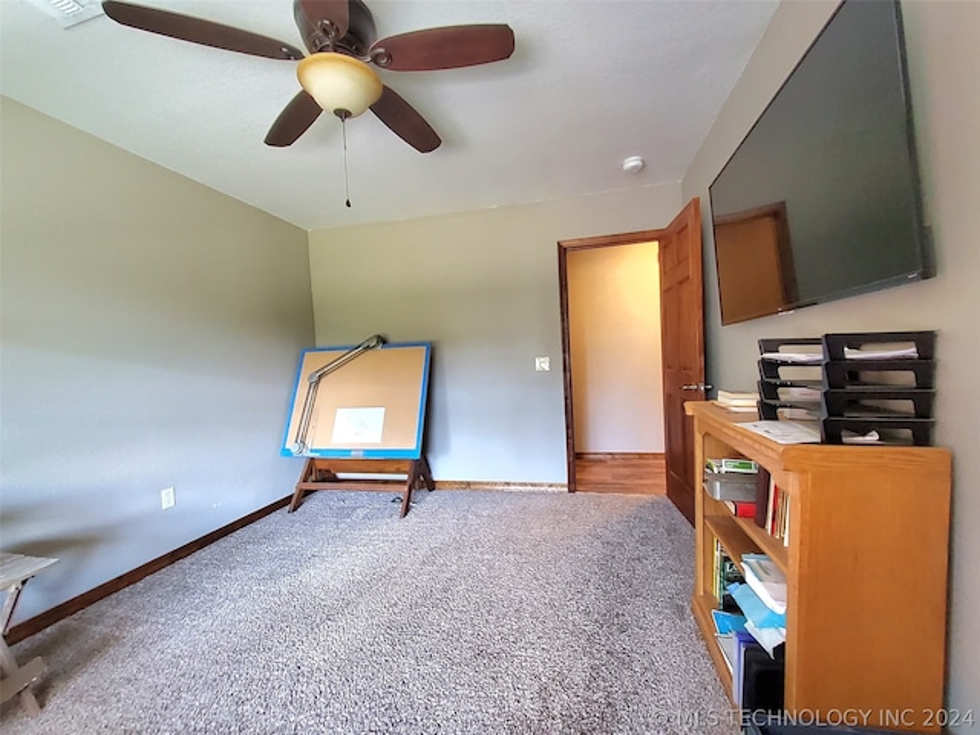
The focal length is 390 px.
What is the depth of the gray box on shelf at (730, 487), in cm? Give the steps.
Edge pixels: (703, 486), (757, 487)
Physical span: about 17.7 cm
Span in pixels = sqrt((757 - 703)^2 + (487 - 486)^2) = 54 px
Distance from the camera = focal length * physical span / span in pixels = 390 * 17.7 / 54 = 127.8 cm
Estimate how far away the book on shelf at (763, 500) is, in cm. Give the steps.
Edge pixels: (764, 468), (761, 527)
Physical span: about 17.7 cm
Span in pixels = sqrt((764 - 761)^2 + (527 - 468)^2) = 59 px
Distance from the camera = focal length * physical span / span in pixels = 390 * 17.7 / 59 = 117.0 cm
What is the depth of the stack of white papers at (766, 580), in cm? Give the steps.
Edge pixels: (742, 555), (786, 610)
Physical span: about 20.2 cm
Span in pixels = sqrt((786 - 742)^2 + (610 - 555)^2) = 70 px
Distance from the camera = focal length * physical span / span in pixels = 390 * 20.2 / 70 = 112.5 cm
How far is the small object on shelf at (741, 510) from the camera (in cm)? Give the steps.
Edge pixels: (725, 505), (756, 507)
Physical span: about 10.2 cm
Span in pixels = sqrt((756 - 725)^2 + (507 - 505)^2) = 31 px
Distance from the camera = focal length * physical span / span in pixels = 390 * 10.2 / 31 = 128.3 cm
